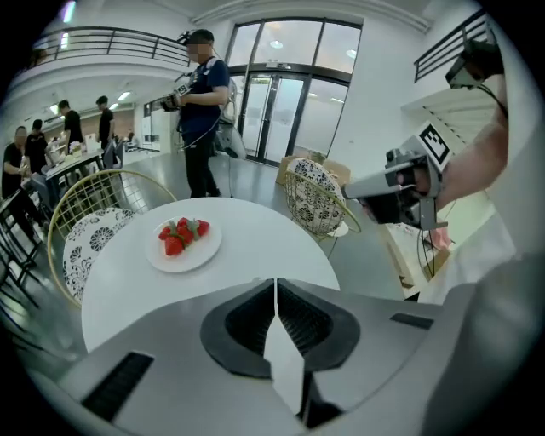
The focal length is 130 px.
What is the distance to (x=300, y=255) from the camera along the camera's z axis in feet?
0.883

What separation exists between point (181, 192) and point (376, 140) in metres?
3.921

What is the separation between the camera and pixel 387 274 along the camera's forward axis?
1.261 m

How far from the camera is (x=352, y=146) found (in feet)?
7.908

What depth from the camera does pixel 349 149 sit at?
247.2 centimetres

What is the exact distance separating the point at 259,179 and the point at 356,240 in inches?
84.25

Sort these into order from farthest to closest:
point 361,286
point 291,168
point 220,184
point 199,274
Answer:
point 220,184, point 361,286, point 291,168, point 199,274

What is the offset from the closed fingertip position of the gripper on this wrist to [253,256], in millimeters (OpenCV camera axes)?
(-49, 25, 132)

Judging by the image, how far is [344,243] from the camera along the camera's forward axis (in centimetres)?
159.6

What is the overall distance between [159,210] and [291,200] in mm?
599

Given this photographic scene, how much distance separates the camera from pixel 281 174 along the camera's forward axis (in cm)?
253.0

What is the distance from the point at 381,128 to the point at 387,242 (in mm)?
2359

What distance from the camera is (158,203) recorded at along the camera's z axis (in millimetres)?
1460

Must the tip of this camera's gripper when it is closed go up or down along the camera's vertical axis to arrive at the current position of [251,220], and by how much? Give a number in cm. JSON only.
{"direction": "up", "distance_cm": 4.4}

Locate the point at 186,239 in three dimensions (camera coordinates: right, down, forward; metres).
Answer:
(-0.163, 0.043, 0.212)

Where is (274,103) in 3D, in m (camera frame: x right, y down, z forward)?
(0.010, -2.910, 2.676)

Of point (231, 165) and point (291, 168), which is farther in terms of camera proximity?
point (231, 165)

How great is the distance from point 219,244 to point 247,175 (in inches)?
105.05

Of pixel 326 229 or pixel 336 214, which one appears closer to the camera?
pixel 336 214

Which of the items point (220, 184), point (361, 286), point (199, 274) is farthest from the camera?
point (220, 184)

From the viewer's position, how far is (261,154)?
11.495 feet

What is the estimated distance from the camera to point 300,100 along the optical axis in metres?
2.460

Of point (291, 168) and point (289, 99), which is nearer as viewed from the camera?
point (291, 168)

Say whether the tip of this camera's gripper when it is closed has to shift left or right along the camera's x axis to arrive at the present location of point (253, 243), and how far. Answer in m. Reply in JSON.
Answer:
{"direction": "left", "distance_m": 0.052}

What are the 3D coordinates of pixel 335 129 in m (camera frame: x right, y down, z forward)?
(1.406, -1.983, 2.446)

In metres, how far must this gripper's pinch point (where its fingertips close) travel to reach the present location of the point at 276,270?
0.126

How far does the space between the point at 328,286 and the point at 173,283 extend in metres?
0.266
